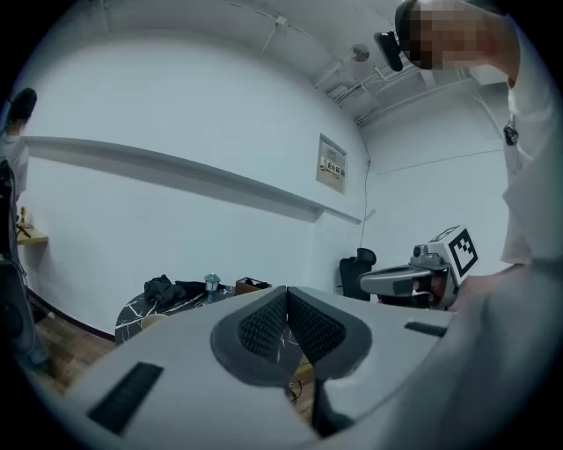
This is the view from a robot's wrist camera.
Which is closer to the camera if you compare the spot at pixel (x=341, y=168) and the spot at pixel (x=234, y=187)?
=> Of the spot at pixel (x=341, y=168) and the spot at pixel (x=234, y=187), the camera is closer to the spot at pixel (x=234, y=187).
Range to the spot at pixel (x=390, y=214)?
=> The range from the camera to the spot at pixel (x=390, y=214) is 129 centimetres.
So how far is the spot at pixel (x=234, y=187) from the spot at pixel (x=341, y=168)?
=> The vector from the spot at pixel (x=234, y=187) to the spot at pixel (x=341, y=168) has a length of 120 centimetres.
